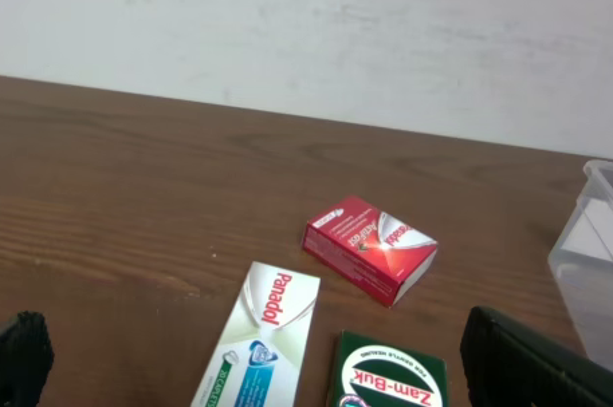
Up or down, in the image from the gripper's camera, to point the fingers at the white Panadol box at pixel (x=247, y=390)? For the jaws to point directly at the white Panadol box at pixel (x=247, y=390), the camera frame direction is down.
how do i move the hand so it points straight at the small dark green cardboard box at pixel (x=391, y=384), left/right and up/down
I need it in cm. The lateral and vertical move bringing the gripper in line with the small dark green cardboard box at pixel (x=391, y=384) is 8.3 cm to the right and 14.1 cm down.
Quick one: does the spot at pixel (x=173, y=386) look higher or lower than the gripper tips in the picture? In the picture, the spot at pixel (x=173, y=386) appears lower than the gripper tips.
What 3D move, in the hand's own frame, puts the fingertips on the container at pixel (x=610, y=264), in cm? The hand-frame displacement from the fingertips to the container at pixel (x=610, y=264) is 25.4 cm to the right, 11.4 cm down and 17.3 cm forward.
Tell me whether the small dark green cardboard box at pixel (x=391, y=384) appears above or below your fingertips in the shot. The small dark green cardboard box at pixel (x=391, y=384) appears below the fingertips in the shot.
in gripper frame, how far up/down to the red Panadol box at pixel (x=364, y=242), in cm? The TCP, moving up or down in the gripper's own frame to center on the red Panadol box at pixel (x=364, y=242), needs to go 12.4 cm down.
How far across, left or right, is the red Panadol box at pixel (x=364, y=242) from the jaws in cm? Centering the tool tip on the red Panadol box at pixel (x=364, y=242) calls for a sideways translation of 9.3 cm to the right.
